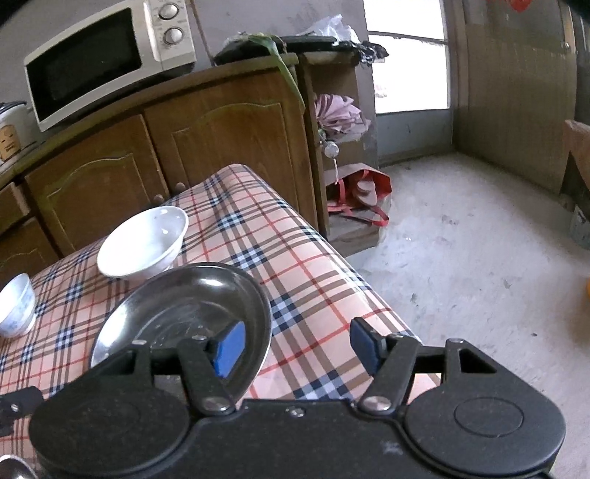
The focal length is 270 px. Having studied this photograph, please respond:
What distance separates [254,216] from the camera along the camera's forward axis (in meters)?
0.41

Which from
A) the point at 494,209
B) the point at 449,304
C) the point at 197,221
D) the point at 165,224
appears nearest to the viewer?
the point at 165,224

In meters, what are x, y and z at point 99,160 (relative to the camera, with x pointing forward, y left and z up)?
(0.490, 0.456, 0.227)

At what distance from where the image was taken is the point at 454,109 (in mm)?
1543

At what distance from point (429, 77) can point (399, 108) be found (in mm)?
363

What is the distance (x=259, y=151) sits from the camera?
641 mm

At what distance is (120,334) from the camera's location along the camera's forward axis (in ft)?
0.86

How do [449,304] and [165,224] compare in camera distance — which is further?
[449,304]

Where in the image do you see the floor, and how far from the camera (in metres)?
(461, 240), 0.964 metres

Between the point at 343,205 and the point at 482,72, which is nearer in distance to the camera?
the point at 343,205

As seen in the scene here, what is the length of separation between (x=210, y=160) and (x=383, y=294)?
2.084 ft

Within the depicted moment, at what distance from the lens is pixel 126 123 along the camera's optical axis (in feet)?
1.56

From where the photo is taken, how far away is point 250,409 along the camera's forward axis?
54 mm

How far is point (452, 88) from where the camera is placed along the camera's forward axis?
1.45m

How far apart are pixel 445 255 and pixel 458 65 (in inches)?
58.89

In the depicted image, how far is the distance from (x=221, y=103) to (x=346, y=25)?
0.70 m

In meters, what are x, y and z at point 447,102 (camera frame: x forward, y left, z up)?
(1.531, -1.100, 1.125)

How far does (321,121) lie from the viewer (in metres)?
0.79
